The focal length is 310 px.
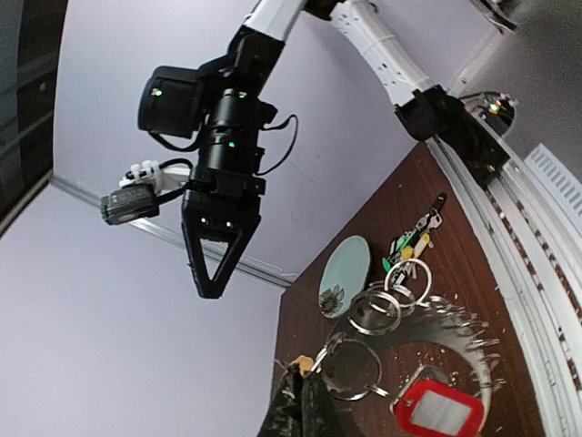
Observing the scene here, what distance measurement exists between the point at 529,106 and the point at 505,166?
112 mm

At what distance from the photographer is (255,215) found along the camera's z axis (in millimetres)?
259

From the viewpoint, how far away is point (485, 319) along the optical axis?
0.33 m

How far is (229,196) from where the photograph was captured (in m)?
0.25

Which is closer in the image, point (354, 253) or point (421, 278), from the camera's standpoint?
point (421, 278)

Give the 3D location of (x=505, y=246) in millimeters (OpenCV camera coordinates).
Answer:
(273, 25, 345)

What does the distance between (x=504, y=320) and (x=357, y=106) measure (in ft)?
1.72

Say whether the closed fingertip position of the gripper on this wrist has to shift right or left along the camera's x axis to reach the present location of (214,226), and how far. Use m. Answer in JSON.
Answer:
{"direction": "left", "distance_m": 0.073}

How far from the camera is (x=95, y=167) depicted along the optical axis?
0.81 meters

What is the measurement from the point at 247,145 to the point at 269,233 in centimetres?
66.6

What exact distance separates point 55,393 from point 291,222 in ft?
2.66

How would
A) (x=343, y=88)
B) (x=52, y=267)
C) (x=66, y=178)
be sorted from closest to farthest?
1. (x=343, y=88)
2. (x=52, y=267)
3. (x=66, y=178)

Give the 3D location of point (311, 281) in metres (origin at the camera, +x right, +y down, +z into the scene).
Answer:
(0.033, 0.158, 0.882)

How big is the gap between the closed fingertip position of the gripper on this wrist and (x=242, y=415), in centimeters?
79.1

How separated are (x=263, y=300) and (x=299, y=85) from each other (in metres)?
0.69

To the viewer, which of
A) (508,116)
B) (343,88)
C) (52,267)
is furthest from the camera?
(52,267)

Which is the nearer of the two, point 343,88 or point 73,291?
point 343,88

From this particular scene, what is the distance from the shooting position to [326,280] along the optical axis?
2.466 ft

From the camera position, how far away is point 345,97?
2.062ft

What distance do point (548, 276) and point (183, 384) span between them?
32.22 inches

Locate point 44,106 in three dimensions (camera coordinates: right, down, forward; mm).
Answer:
(-2489, -1179, 2096)

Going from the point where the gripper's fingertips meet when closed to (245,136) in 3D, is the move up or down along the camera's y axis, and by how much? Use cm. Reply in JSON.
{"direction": "up", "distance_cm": 14.1}

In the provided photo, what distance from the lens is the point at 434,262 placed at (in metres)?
0.46

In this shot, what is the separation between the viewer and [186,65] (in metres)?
0.60

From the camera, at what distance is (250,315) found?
95.2 cm

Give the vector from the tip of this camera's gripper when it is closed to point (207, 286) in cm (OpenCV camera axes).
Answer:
(-8.1, -0.2, 16.0)
